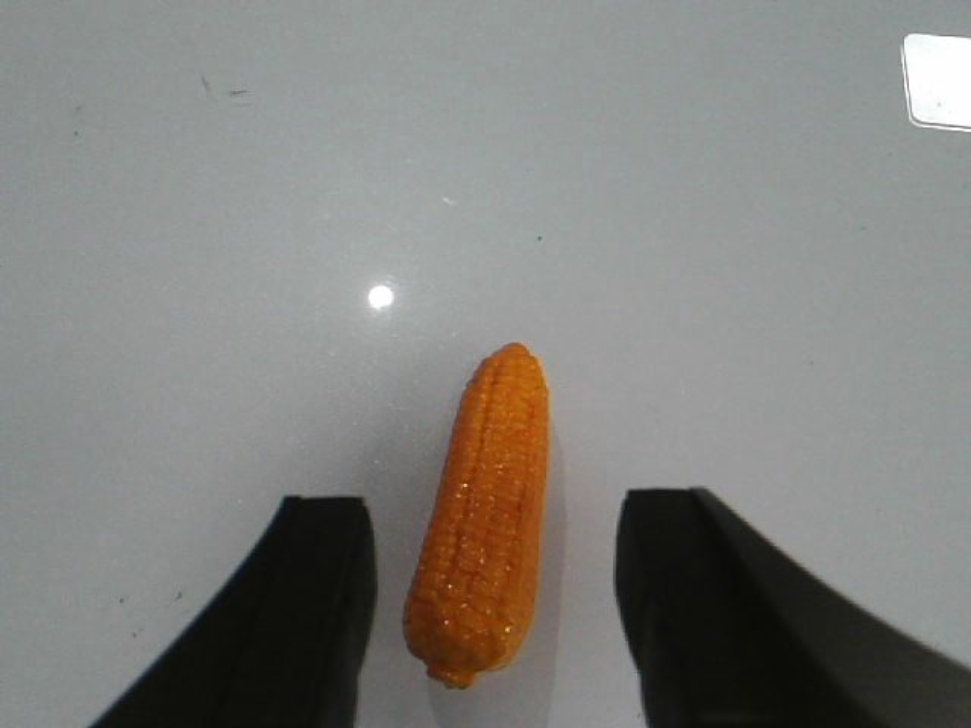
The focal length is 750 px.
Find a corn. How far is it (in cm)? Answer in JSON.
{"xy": [474, 584], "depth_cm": 25.2}
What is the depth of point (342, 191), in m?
0.401
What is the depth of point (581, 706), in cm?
28.7
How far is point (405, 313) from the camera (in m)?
0.366
